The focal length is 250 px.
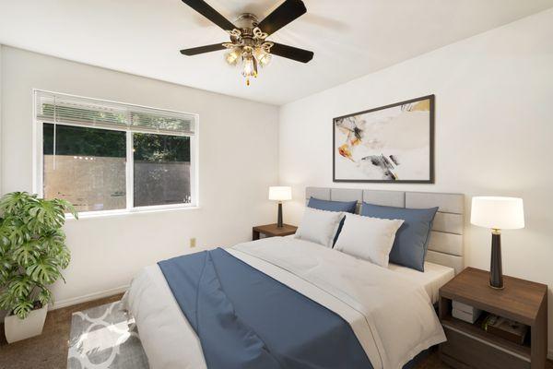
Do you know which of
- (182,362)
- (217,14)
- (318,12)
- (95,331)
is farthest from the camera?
(95,331)

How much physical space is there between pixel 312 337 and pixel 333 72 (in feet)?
8.53

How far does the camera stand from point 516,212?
1.66m

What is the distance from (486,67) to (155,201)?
3.67 metres

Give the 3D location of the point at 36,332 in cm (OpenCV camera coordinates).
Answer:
(-203, 125, 213)

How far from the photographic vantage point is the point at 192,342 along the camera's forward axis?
1.25 m

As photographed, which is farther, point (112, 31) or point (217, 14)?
point (112, 31)

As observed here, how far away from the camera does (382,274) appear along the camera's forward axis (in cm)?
191

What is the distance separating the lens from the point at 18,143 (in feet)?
7.70

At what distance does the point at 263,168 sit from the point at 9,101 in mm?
2868

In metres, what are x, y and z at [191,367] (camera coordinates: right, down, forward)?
(-0.38, 0.81, 1.12)

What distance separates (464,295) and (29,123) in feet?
12.8

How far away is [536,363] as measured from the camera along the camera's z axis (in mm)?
1459

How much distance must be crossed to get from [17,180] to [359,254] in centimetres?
322

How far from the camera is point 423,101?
2426mm

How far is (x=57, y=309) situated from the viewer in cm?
254

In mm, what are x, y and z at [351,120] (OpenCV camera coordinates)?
(914, -779, 3068)

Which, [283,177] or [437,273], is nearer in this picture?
[437,273]

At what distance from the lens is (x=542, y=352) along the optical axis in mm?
1602

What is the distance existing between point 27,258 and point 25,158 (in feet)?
3.39

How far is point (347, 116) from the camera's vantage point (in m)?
3.11

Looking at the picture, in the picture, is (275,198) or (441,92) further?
(275,198)

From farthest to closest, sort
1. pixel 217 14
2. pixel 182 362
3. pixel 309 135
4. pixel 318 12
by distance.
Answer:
pixel 309 135 → pixel 318 12 → pixel 217 14 → pixel 182 362
